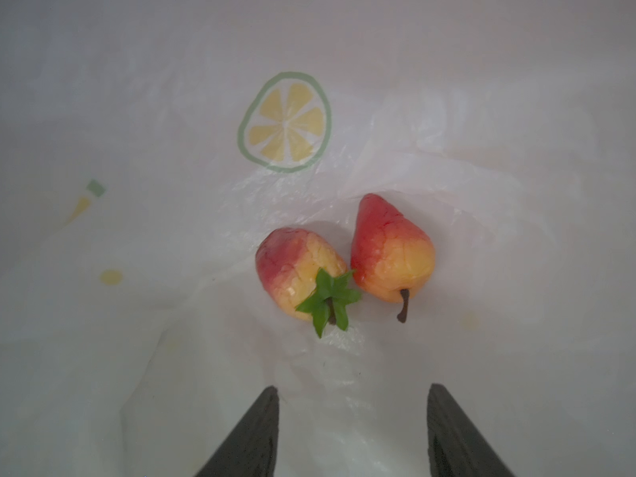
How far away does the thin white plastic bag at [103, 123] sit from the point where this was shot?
approx. 12.2in
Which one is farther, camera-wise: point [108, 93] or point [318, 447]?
point [108, 93]
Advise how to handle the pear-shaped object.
Grip it gently around its wider body and avoid pulling on the stem.
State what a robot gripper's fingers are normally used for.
They are used for grasping and holding objects.
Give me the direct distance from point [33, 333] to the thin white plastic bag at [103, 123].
approx. 8.2in
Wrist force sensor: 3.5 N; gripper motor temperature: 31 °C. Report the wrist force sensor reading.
3.5 N
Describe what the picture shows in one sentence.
Two red and yellow fruit-shaped objects, one with a green leafy top and one with a dark stem, lie on a wrinkled white sheet with a citrus slice printed on it, with dark gripper fingers at the bottom edge.
